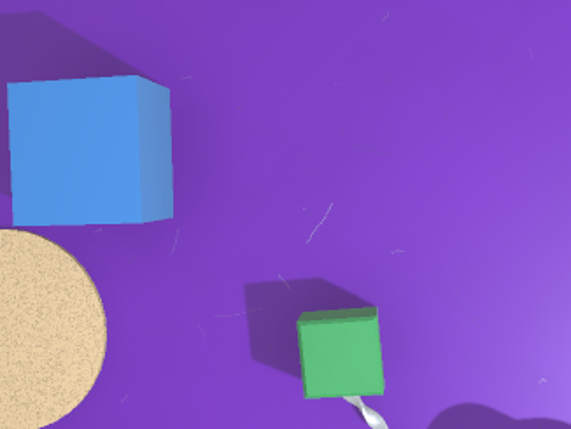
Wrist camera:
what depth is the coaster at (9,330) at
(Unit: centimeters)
It's about 43.8 cm away.
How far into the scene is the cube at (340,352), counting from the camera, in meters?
0.394 m.
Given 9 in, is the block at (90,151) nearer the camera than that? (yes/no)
no
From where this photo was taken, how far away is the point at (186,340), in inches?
Approximately 17.1 in.
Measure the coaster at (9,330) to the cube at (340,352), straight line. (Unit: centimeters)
Roughly 16.1 cm in a straight line.
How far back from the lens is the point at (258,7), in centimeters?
42.5 cm.
